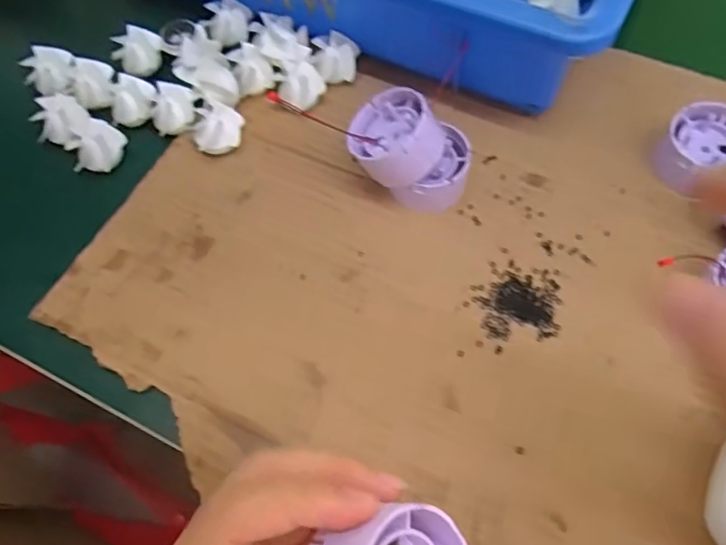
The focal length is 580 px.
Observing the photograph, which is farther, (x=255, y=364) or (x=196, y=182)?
(x=196, y=182)

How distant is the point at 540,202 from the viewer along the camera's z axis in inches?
12.95

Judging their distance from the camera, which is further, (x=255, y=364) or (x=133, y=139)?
(x=133, y=139)

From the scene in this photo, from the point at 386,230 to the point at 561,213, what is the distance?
99mm

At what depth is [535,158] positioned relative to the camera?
0.343 meters

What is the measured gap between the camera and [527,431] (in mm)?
273

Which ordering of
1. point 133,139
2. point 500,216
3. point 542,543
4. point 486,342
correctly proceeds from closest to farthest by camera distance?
point 542,543, point 486,342, point 500,216, point 133,139

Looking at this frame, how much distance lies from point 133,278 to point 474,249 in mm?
190

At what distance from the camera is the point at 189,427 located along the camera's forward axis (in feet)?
0.920

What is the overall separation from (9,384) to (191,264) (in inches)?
32.11

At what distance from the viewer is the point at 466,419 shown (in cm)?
27.8

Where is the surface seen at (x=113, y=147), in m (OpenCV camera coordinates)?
(-0.151, -0.076, 0.348)

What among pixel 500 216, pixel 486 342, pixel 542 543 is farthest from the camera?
pixel 500 216

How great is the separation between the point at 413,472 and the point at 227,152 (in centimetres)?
21.7

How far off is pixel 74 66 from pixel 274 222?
176 millimetres

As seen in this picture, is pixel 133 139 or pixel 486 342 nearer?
pixel 486 342

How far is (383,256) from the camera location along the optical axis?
32.1 centimetres

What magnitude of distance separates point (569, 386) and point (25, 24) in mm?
532

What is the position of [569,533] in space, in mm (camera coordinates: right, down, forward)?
(89, 113, 248)

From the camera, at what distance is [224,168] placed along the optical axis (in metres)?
0.353

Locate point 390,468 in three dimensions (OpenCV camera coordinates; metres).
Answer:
(0.013, 0.091, 0.267)

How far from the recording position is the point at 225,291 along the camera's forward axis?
316 mm

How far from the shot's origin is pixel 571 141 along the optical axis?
0.344 meters
